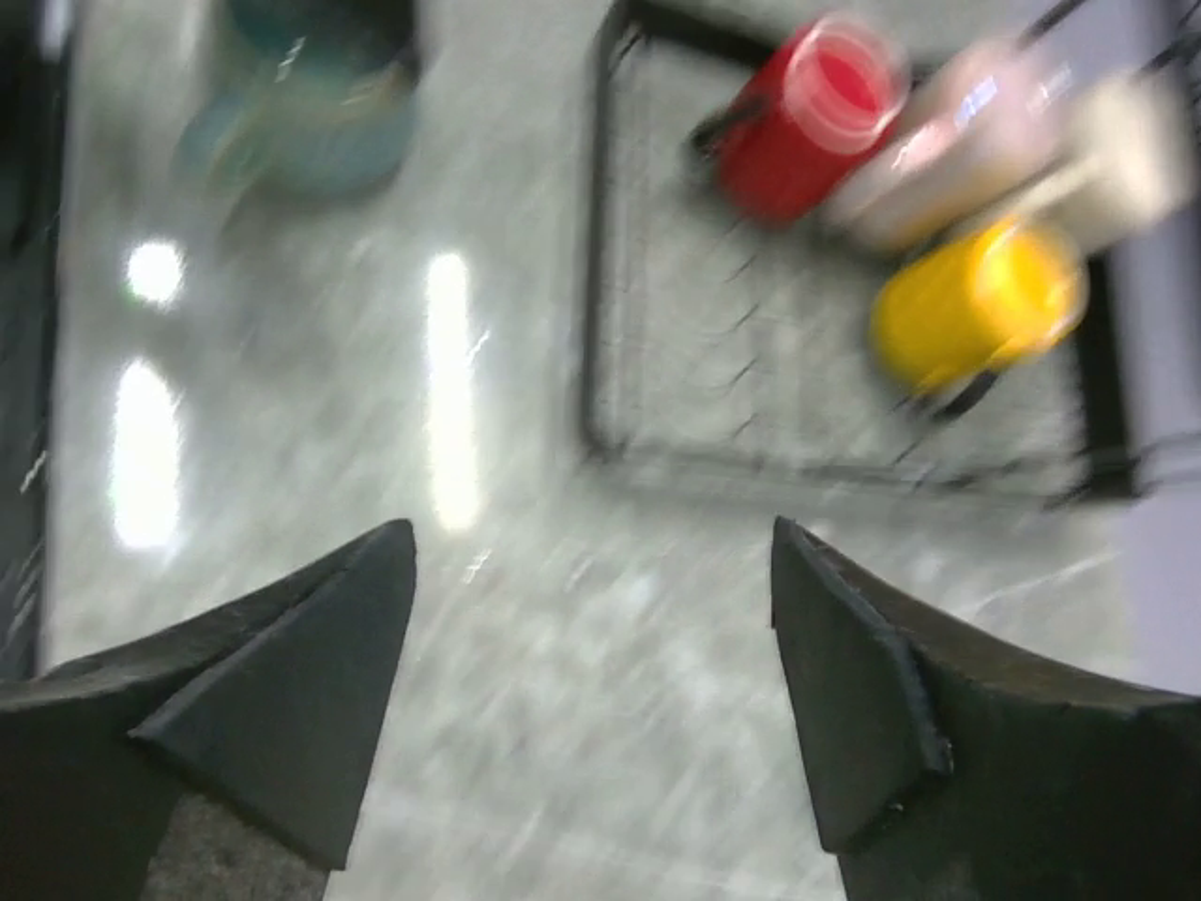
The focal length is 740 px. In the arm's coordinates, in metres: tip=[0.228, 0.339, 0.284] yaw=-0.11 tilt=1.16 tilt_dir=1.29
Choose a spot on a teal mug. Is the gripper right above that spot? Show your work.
Teal mug: at (310, 117)
Where the gripper would land: (427, 598)
Offset right in the picture ≈ -0.080 m
Offset up in the picture ≈ 0.215 m
Picture right, in the arm's axes = (cos(yaw), sin(yaw)) = (cos(-0.11), sin(-0.11)) = (0.994, -0.110)
Picture up, in the arm's axes = (-sin(yaw), cos(yaw)) = (0.110, 0.994)
Move = offset right × picture right + offset up × picture up = -0.080 × (0.994, -0.110) + 0.215 × (0.110, 0.994) = (-0.056, 0.223) m
Target = tip + move = (0.228, 0.339) + (-0.056, 0.223) = (0.172, 0.562) m
Length of the move = √((-0.056)² + 0.223²) = 0.230 m
Lined up (within 0.02 m)? 0.230 ≥ 0.02, so no
